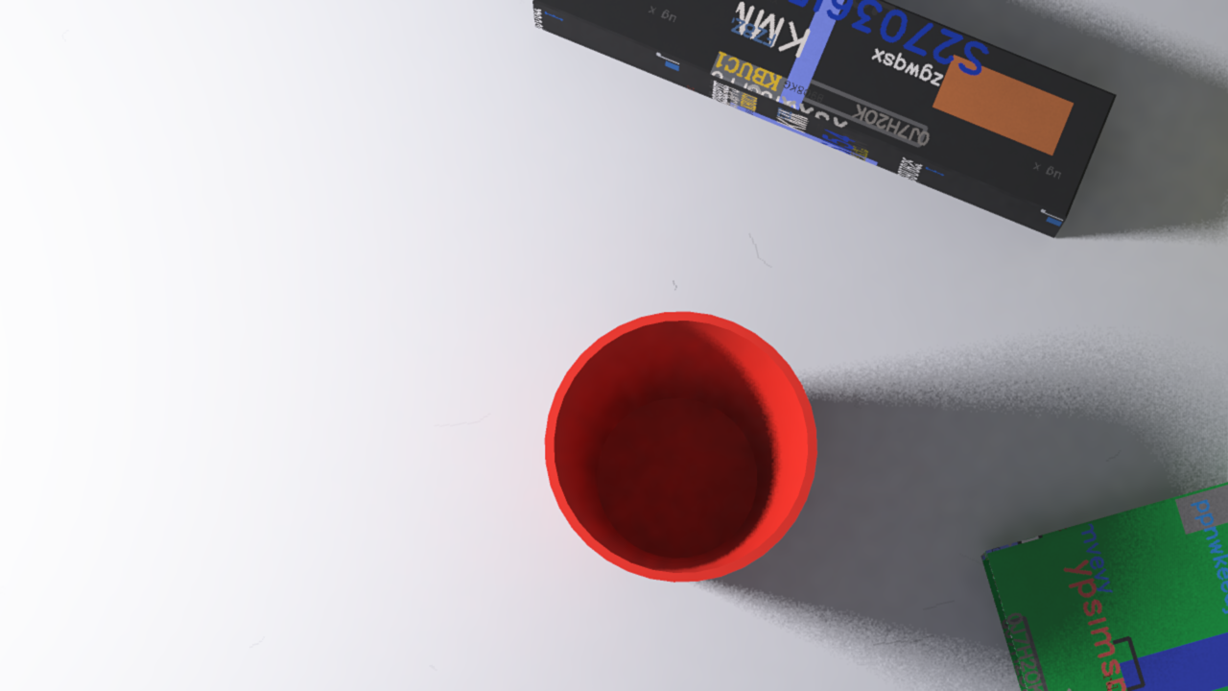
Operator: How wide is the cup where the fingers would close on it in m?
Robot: Looks like 0.09 m.
